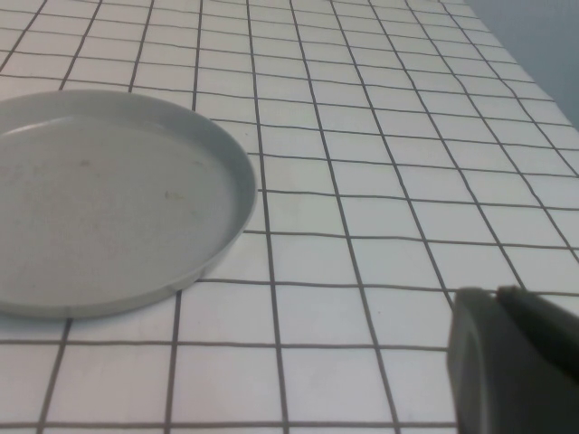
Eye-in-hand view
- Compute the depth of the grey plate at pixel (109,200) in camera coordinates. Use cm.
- 32.0 cm.
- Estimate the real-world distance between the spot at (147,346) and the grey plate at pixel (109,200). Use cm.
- 10.5 cm.
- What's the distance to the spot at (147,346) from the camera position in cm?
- 25.2 cm.
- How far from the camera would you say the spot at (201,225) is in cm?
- 31.4 cm.
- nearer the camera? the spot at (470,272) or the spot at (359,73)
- The spot at (470,272).
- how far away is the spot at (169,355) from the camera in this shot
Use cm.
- 25.0 cm.
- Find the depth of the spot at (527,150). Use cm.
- 43.3 cm.
